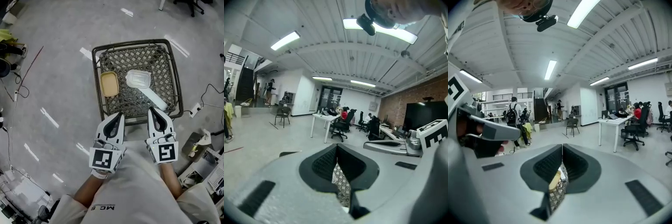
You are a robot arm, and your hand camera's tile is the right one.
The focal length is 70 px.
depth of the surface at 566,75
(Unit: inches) 111 in.
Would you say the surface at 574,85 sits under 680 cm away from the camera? Yes.
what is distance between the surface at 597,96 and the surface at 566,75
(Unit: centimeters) 281 cm.
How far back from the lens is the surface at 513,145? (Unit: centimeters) 192 cm.
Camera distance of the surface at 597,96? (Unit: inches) 166 in.
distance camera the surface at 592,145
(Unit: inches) 67 in.
